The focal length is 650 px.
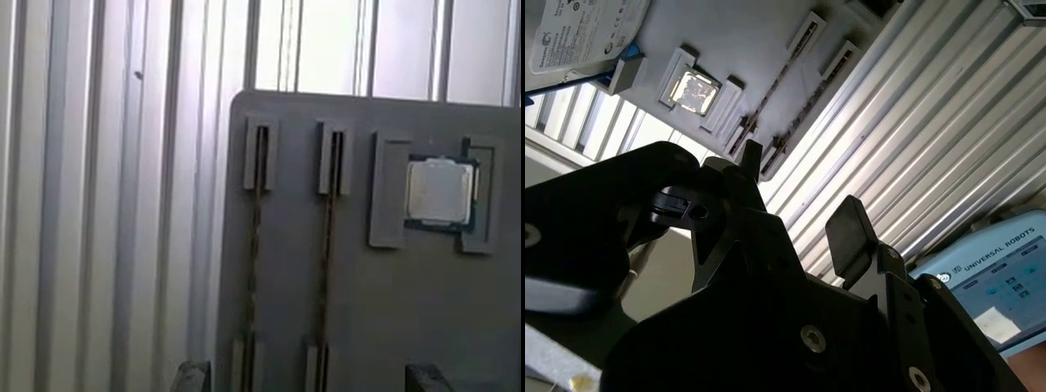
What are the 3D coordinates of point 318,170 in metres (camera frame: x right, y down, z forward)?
(0.029, -0.012, 0.317)

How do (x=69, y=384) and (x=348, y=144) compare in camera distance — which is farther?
(x=69, y=384)

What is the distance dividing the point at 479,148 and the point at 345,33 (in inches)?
3.50

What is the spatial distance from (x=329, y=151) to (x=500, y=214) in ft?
0.319

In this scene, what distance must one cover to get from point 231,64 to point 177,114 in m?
0.038

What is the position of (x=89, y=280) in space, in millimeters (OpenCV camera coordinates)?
(-89, 43, 335)

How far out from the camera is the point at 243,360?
32.0 cm

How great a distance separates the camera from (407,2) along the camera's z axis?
1.082ft

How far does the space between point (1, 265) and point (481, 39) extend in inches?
10.80

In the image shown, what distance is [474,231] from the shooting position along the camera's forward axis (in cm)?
32.3

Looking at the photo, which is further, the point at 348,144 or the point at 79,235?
the point at 79,235

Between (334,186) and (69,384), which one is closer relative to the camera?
(334,186)

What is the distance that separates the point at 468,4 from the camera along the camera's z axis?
33.0 cm

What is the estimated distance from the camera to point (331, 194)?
0.321 metres

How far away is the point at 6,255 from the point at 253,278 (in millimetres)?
129

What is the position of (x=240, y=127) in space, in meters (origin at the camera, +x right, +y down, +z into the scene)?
(-0.010, -0.034, 0.326)

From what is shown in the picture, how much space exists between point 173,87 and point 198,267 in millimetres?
93

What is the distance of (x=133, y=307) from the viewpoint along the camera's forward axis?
0.337 metres

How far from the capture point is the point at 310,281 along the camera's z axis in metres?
0.330

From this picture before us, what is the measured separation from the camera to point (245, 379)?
317mm

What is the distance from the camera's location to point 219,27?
1.078 feet
